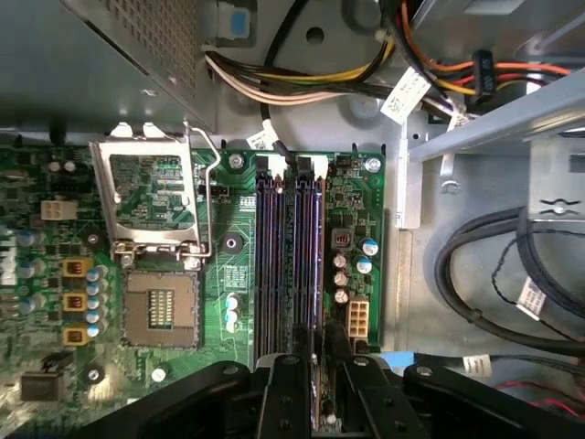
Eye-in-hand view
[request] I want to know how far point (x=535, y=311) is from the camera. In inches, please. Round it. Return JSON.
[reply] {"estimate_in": 8}
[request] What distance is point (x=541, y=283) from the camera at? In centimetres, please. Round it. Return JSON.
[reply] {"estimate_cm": 18}
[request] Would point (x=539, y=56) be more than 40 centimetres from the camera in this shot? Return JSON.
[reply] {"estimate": false}
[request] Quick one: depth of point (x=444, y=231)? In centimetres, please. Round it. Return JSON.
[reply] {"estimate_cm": 21}
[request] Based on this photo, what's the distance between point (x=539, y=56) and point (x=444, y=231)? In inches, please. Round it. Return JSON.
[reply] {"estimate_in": 4}
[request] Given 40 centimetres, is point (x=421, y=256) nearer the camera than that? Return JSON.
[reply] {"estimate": true}
